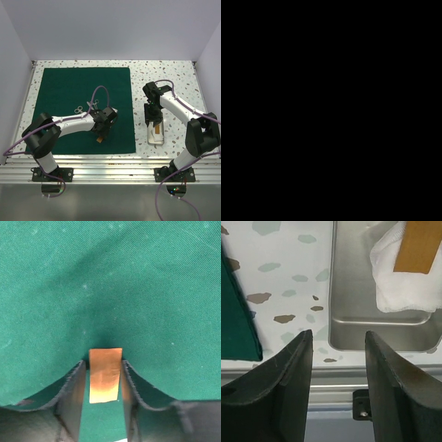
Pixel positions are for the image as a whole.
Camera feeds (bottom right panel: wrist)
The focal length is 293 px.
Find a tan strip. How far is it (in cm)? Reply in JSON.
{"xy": [425, 232], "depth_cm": 17.9}
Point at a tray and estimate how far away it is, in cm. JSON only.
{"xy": [354, 231], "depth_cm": 18.7}
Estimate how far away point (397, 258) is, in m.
0.20
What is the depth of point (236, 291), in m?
0.22
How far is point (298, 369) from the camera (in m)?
0.10
